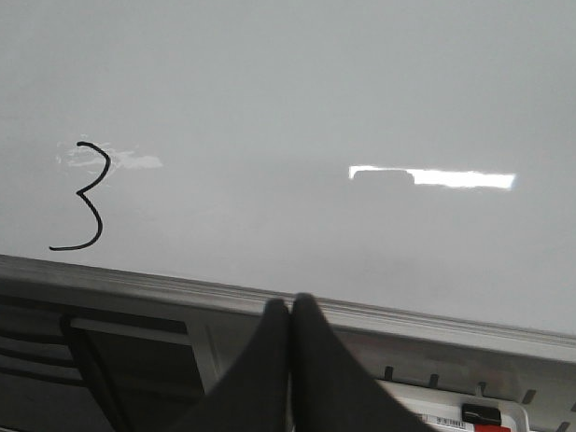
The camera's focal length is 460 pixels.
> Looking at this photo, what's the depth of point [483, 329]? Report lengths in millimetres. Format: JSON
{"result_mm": 303}
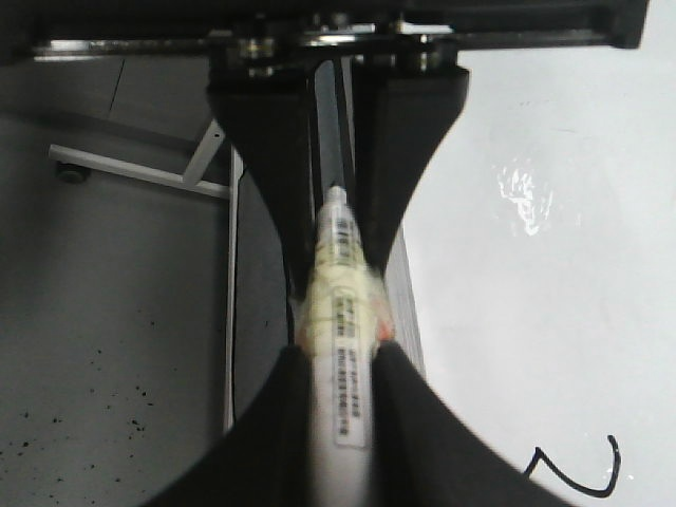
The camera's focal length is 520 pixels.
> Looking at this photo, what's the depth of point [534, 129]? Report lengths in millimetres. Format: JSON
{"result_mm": 366}
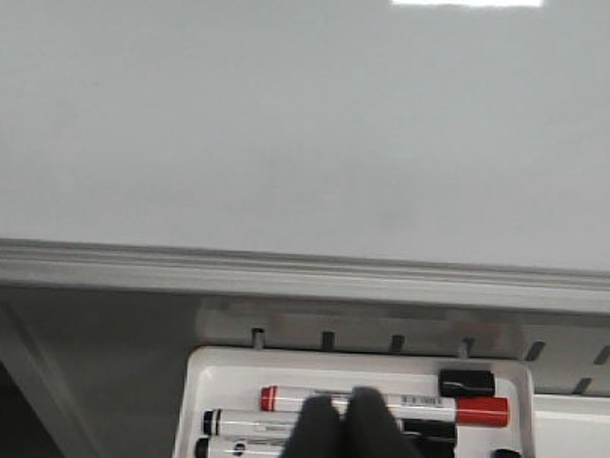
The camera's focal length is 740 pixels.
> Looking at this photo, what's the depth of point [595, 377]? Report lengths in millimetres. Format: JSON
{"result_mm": 423}
